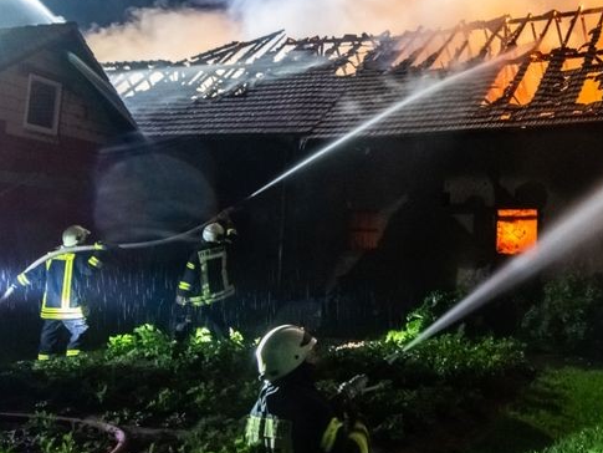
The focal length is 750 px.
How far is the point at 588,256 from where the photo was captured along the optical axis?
1362 cm

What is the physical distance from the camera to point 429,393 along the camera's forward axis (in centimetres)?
800

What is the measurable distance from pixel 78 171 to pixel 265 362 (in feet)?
48.7

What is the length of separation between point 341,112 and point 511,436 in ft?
37.0

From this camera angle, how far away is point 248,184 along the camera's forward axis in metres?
18.4

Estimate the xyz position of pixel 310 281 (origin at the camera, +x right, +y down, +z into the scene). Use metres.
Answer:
(0.26, 1.20, 17.00)

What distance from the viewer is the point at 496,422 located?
7.95m

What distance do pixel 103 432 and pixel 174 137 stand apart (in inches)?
476

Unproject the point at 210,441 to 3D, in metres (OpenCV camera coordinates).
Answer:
(-0.65, 1.64, 6.21)

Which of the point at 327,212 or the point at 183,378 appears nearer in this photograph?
the point at 183,378

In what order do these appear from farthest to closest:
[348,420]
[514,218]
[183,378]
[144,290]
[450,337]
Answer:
[144,290] → [514,218] → [450,337] → [183,378] → [348,420]

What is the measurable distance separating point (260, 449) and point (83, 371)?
5737 millimetres

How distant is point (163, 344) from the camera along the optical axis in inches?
437

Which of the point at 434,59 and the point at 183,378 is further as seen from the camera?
the point at 434,59

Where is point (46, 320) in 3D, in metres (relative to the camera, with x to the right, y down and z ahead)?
(-3.45, 1.27, 11.52)

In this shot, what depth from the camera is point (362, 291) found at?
52.8ft

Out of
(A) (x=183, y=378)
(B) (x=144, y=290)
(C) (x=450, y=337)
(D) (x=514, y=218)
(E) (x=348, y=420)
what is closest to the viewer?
(E) (x=348, y=420)

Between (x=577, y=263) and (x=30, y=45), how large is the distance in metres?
11.9

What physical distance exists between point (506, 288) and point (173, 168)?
9.09 meters

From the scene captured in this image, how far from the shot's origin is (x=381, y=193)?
16.4 metres

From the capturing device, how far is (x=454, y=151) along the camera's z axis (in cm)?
1562

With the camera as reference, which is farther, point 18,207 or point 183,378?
point 18,207

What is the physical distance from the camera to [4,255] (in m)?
16.1
